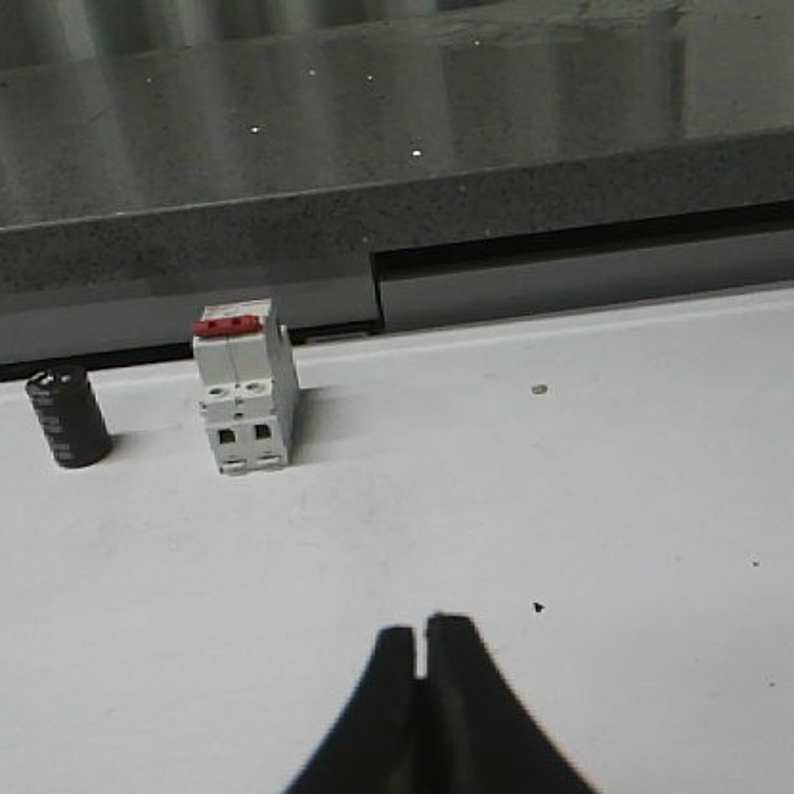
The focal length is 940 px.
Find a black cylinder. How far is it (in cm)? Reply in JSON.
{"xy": [66, 418], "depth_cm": 47.5}
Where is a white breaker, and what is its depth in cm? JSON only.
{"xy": [245, 391], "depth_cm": 44.7}
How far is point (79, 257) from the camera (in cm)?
53.4
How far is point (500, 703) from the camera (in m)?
0.092
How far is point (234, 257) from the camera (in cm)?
53.5
